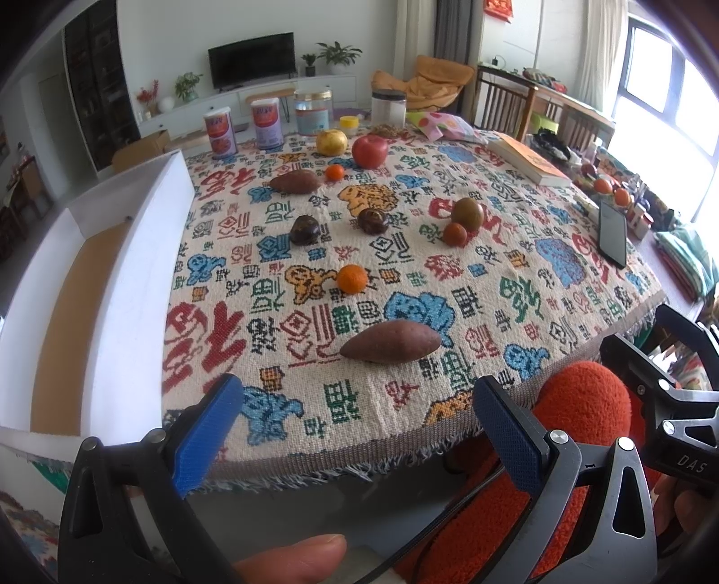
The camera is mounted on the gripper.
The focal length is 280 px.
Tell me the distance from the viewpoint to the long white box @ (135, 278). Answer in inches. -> The long white box @ (135, 278) sits about 8.6 inches away.
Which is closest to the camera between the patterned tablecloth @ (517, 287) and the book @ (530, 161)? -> The patterned tablecloth is the nearer one.
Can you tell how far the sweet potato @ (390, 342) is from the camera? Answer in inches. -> That's 9.0 inches.
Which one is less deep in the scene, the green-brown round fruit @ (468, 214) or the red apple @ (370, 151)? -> Looks like the green-brown round fruit.
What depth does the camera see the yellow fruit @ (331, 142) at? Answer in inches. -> Its depth is about 19.1 inches.
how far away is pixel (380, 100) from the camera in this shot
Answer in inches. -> That's 20.9 inches.
